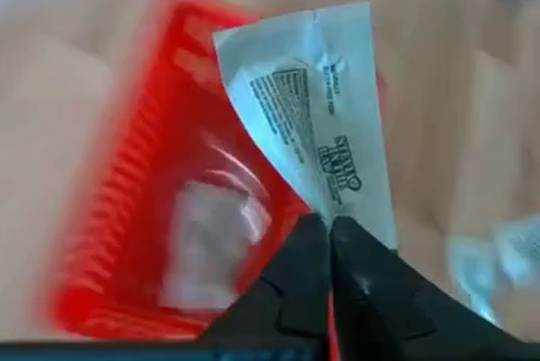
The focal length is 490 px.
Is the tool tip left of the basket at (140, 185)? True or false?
False.

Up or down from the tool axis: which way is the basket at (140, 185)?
Down.

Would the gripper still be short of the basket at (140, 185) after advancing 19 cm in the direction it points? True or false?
False.

